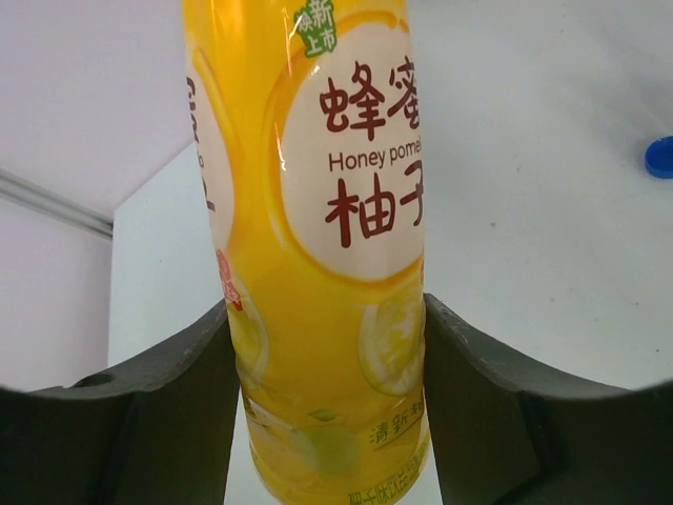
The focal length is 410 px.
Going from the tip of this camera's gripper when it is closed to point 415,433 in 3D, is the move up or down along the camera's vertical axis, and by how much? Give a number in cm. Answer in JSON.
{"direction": "down", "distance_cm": 3.4}

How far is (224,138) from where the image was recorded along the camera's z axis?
80mm

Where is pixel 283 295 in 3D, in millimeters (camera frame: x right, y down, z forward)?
(-12, 9, 90)

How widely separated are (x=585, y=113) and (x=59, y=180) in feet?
2.626

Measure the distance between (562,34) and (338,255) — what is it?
1.474 ft

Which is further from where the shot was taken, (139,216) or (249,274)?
(139,216)

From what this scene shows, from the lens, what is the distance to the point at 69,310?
2.230 feet

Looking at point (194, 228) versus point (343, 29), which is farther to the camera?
point (194, 228)

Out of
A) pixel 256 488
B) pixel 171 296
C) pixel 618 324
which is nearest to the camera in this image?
pixel 618 324

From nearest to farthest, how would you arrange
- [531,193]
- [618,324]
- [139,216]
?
[618,324] < [531,193] < [139,216]

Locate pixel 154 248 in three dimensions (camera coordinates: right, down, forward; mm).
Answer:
(-306, -11, 673)

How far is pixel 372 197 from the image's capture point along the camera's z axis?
0.085 metres

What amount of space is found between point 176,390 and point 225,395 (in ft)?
0.122

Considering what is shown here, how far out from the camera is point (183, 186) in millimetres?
695

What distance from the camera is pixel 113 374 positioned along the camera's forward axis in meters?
0.081

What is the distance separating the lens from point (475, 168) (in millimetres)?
405

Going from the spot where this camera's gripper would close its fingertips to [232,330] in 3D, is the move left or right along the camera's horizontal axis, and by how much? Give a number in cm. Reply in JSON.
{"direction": "left", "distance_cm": 2.6}

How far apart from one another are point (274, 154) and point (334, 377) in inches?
2.09

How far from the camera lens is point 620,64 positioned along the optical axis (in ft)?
1.192

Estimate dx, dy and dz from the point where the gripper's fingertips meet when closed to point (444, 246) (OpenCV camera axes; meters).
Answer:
(0.101, -0.026, 0.243)

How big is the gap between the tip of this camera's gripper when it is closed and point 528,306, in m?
0.240

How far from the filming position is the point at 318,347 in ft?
0.309

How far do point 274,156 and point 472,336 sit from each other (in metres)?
0.066

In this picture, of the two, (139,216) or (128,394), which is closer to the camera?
(128,394)

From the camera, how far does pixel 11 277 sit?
62.8 cm

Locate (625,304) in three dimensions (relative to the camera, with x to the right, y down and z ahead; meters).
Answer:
(0.208, 0.036, 0.296)

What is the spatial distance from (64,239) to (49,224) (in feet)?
0.113
